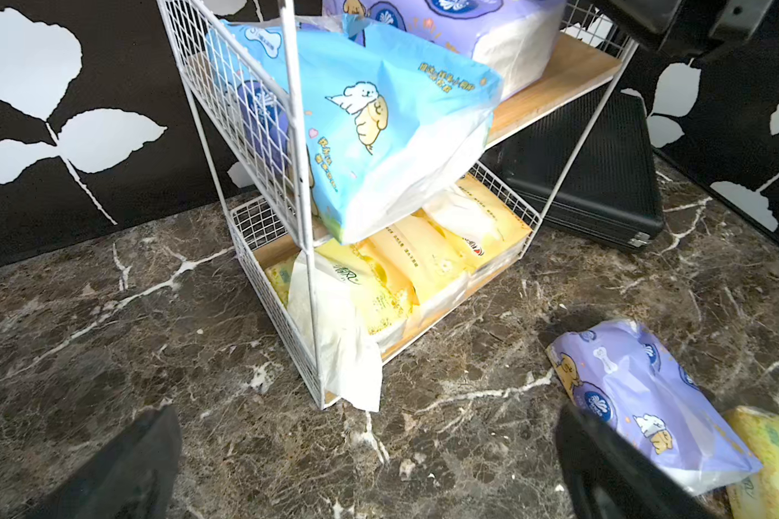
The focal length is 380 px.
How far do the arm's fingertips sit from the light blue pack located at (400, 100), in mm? 119
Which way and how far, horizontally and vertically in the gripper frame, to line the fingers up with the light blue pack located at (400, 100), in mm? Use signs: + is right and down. (12, -55)
